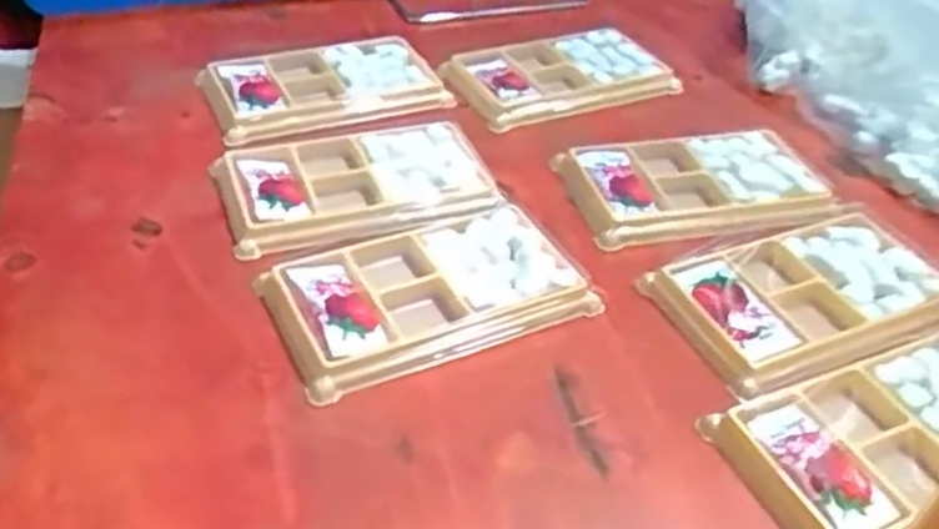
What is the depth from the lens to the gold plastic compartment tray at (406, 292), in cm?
39.7
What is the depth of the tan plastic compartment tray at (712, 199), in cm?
47.2
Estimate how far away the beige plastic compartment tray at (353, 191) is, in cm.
45.7
